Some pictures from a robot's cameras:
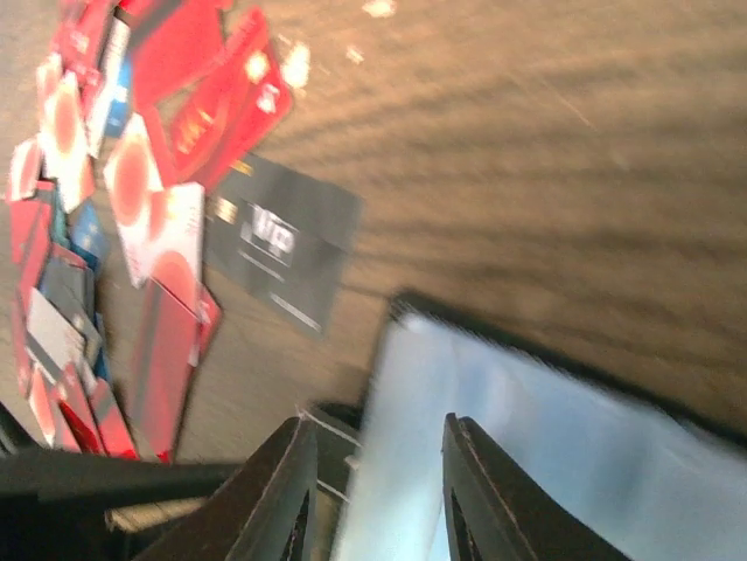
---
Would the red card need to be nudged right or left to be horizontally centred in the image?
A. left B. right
B
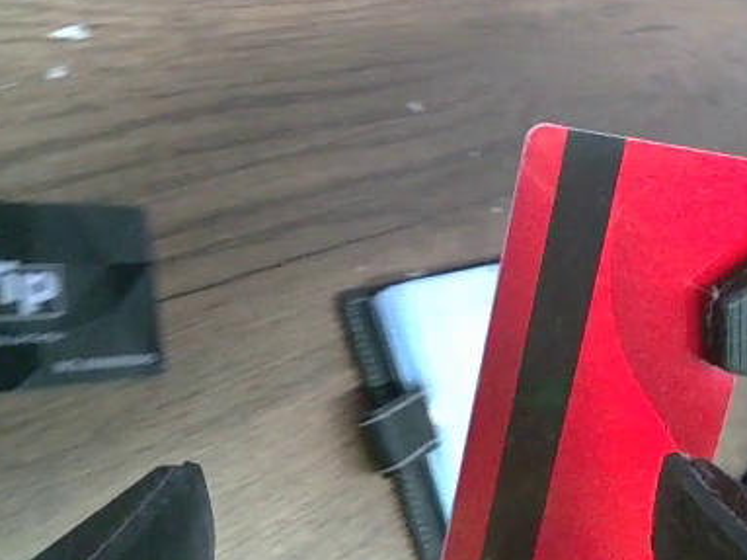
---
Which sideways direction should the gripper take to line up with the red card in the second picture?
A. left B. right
B
